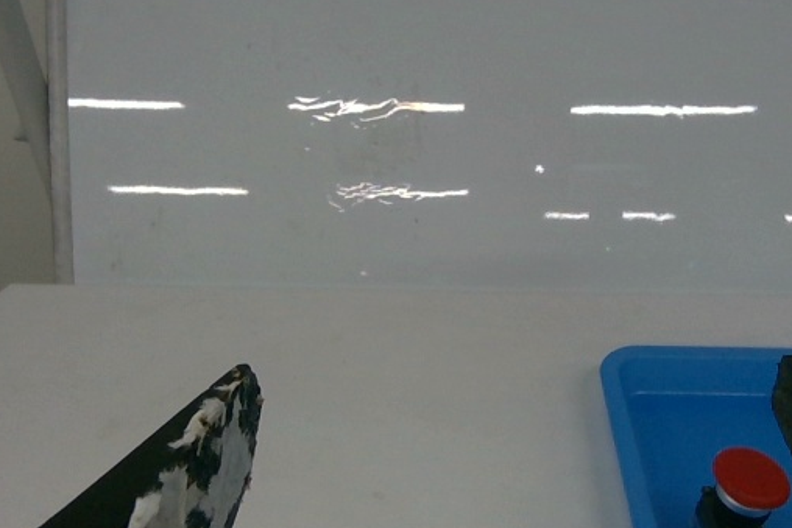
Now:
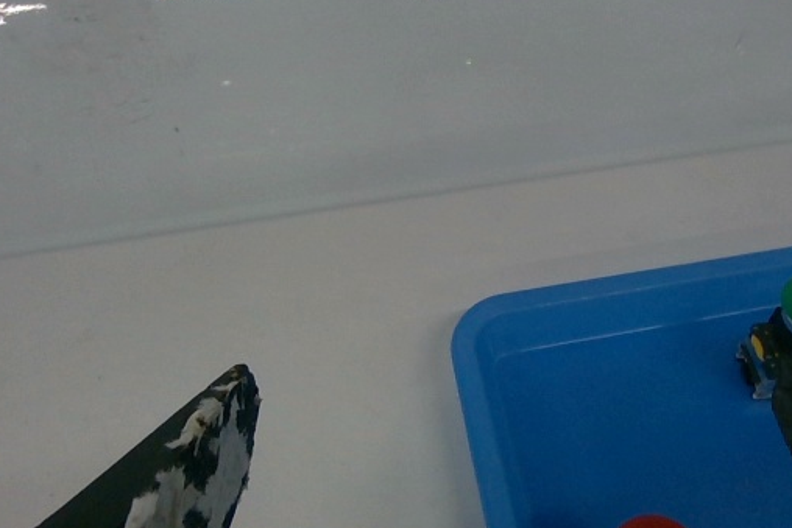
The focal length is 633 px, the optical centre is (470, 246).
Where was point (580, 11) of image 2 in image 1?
[713, 172]
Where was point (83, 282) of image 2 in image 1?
[335, 310]
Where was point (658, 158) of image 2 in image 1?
[773, 293]
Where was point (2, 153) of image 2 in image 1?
[306, 219]
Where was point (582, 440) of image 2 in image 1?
[697, 454]
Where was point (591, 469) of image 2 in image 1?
[703, 473]
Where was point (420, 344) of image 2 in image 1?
[573, 379]
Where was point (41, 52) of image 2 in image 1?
[351, 158]
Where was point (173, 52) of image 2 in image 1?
[430, 167]
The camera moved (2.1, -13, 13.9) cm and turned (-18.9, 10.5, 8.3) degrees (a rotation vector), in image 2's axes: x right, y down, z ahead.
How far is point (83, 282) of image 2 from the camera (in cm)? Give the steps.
Match in image 1: (335, 310)
Lens distortion: small
Without the rotation = (335, 310) rotated by (18.9, -10.5, -8.3) degrees = (199, 126)
Shift in y = 126 - 282 = -156 px
Pixels from centre = 126 - 246 = -120 px
Depth = (focal length * move down - pixels from centre * move ahead) / shift = (633 * (-13) - (-120) * 13.9) / (-156) = (-8229 - (-1668)) / (-156) = -6561 / (-156) = 42.1 cm
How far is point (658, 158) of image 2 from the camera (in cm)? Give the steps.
Match in image 1: (773, 293)
Lens distortion: small
Without the rotation = (773, 293) rotated by (18.9, -10.5, -8.3) degrees = (637, 49)
Shift in y = 49 - 158 = -109 px
Pixels from centre = 49 - 246 = -197 px
Depth = (focal length * move down - pixels from centre * move ahead) / shift = (633 * (-13) - (-197) * 13.9) / (-109) = (-8229 - (-2738.3)) / (-109) = -5490.7 / (-109) = 50.4 cm
